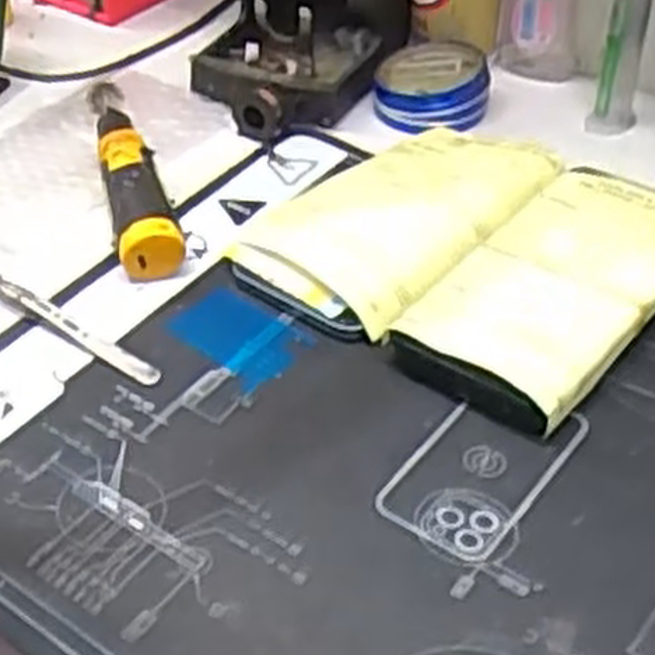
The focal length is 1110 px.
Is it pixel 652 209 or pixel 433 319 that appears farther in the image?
pixel 652 209

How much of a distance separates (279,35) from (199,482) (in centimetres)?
33.0

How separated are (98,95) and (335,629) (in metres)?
0.354

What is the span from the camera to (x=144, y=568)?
400mm

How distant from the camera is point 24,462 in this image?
0.437 metres

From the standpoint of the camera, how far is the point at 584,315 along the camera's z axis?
479mm

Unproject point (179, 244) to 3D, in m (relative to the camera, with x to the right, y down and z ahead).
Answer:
(-0.069, -0.039, 0.515)

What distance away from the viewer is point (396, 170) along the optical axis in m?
0.568

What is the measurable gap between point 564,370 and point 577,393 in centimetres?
1.0

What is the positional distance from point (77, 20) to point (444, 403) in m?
0.419

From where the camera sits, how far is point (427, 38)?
666 mm

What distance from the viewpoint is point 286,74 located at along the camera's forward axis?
0.638m

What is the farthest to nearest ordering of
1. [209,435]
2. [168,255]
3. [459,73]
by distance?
1. [459,73]
2. [168,255]
3. [209,435]

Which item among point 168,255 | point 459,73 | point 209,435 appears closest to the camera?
point 209,435

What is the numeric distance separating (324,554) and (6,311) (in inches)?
7.98

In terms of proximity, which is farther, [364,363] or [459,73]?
[459,73]

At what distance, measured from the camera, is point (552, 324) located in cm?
47.4

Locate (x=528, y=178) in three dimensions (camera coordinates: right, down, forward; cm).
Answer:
(9.4, -7.1, 55.4)

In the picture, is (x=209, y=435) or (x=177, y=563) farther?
(x=209, y=435)

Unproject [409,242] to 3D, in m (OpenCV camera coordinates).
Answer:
(0.035, -0.038, 0.512)

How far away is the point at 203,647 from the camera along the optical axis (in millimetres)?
375

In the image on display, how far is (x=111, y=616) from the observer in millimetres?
385

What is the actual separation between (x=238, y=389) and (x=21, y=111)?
0.265 meters
